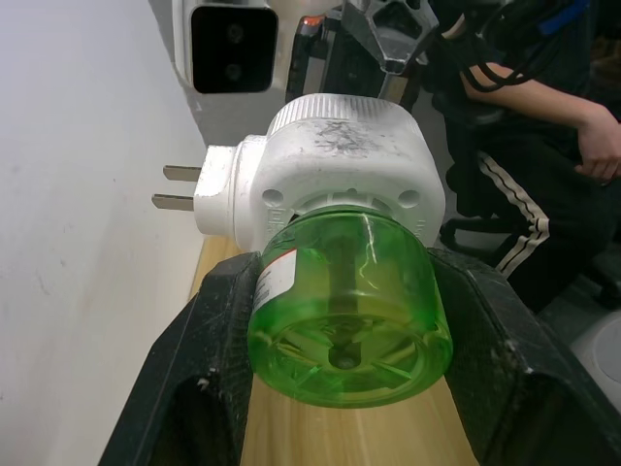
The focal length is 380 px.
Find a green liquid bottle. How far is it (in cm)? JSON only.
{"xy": [347, 330], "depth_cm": 7.1}
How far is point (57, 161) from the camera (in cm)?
31.5
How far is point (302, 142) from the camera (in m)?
0.094
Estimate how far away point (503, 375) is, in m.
0.060
